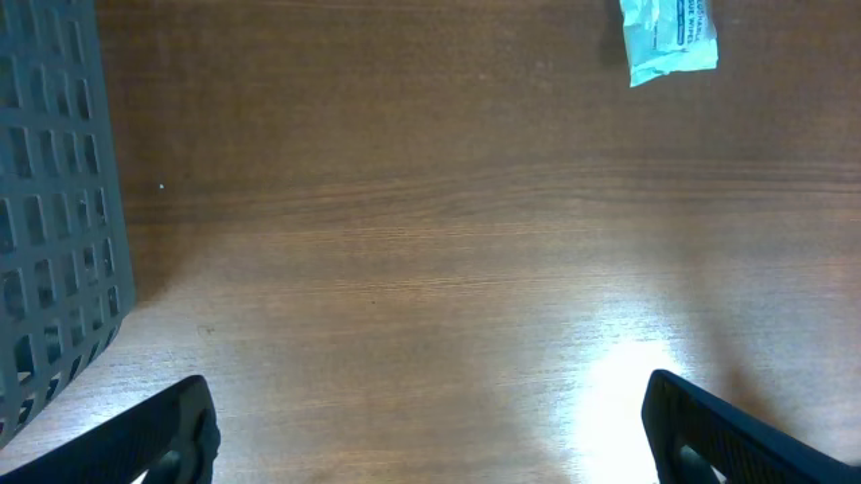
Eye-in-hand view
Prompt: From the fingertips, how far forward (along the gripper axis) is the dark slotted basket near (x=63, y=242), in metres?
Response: It's 0.176 m.

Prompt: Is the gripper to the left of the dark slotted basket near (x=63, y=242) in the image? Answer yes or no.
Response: no

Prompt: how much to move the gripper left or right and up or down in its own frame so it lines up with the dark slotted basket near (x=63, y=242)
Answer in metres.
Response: Go 0.235 m to the left and 0.049 m down.

